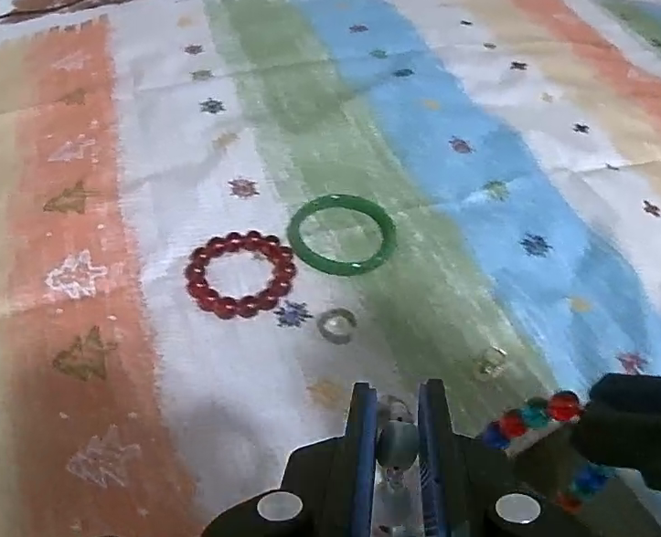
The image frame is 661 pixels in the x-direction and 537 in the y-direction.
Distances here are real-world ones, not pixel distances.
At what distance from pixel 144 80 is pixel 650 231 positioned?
0.483m

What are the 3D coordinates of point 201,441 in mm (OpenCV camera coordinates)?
(-70, 91, 283)

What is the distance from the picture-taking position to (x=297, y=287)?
0.361 meters

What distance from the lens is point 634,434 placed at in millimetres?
125

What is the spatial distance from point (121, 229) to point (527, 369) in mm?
288

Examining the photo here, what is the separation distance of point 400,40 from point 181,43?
0.242 meters

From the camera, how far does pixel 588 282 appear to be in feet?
1.240

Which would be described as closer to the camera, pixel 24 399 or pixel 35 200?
pixel 24 399

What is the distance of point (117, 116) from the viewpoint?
1.516ft

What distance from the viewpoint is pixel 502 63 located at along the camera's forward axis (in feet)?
1.895

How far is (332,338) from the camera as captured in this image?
33.6 centimetres

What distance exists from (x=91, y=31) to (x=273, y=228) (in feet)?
1.245

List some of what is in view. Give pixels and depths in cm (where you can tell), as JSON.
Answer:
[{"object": "green bangle", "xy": [342, 234]}, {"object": "pale bead bracelet", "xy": [397, 444]}, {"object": "multicoloured bead bracelet", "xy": [534, 421]}, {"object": "striped cloth", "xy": [616, 174], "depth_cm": 46.5}, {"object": "red bead bracelet", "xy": [241, 275]}]

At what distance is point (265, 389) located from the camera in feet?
1.015

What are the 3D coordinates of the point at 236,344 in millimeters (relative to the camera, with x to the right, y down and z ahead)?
(-56, 45, 327)

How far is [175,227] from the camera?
1.257 feet

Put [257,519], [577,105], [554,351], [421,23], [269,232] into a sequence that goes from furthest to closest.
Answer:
[421,23], [577,105], [269,232], [554,351], [257,519]

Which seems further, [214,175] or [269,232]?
[214,175]
